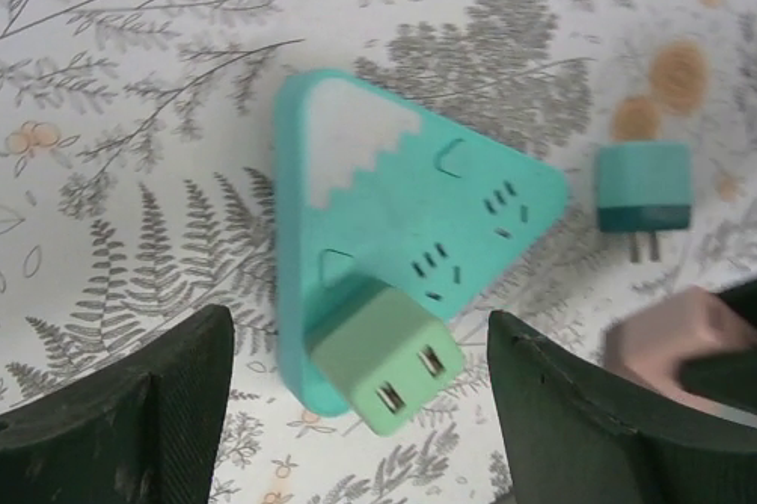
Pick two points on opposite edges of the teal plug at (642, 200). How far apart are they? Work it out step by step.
Real size ≈ 4.5 cm
Opposite edges: (596, 203), (691, 198)
Size in pixels = sqrt((691 - 596)^2 + (203 - 198)^2) = 95 px
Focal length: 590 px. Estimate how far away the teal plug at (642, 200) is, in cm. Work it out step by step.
Distance from the camera = focal length * real size / size in pixels = 590 * 4.5 / 95 = 27.9 cm
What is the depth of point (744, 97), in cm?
33.9
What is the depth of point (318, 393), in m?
0.23
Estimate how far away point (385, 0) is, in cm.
27.1
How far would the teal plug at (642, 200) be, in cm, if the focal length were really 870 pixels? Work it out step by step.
Distance from the camera = focal length * real size / size in pixels = 870 * 4.5 / 95 = 41.2 cm
